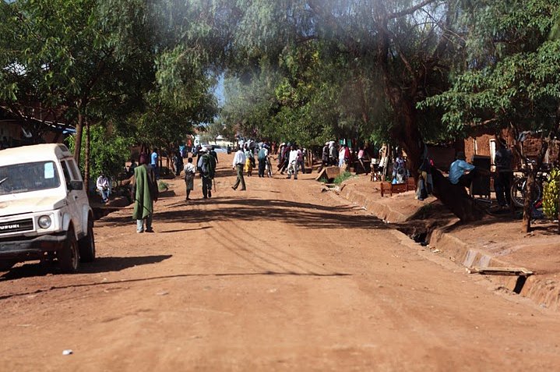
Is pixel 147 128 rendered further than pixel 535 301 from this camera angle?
Yes

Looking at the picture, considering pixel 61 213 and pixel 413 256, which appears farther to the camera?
pixel 413 256

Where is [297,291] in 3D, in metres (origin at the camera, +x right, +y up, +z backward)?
(0.23, -1.38, -10.45)

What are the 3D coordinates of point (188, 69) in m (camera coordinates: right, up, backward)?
(-2.37, 2.99, -20.55)

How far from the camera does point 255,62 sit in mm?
22078

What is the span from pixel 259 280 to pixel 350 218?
13.7 meters

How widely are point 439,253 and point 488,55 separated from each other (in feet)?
15.1

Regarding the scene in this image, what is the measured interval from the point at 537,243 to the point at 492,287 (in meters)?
2.67

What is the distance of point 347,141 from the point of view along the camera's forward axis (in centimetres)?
5534

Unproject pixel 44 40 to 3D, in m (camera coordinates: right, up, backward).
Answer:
(-6.15, 3.81, -20.86)

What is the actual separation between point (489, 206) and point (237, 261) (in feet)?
35.9

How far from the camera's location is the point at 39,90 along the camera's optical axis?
2208 cm

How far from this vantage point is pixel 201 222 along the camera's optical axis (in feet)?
71.6

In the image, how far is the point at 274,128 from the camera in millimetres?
64250

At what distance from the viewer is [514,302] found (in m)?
11.5

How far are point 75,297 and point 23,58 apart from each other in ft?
38.4

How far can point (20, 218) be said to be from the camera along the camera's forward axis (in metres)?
12.2

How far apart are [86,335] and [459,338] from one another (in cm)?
370

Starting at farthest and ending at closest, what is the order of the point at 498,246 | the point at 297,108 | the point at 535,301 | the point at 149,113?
1. the point at 297,108
2. the point at 149,113
3. the point at 498,246
4. the point at 535,301

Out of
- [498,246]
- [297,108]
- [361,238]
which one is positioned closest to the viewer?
[498,246]

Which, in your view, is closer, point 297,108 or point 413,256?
point 413,256

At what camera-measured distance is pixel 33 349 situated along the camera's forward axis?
24.4 ft

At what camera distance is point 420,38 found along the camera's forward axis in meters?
21.4
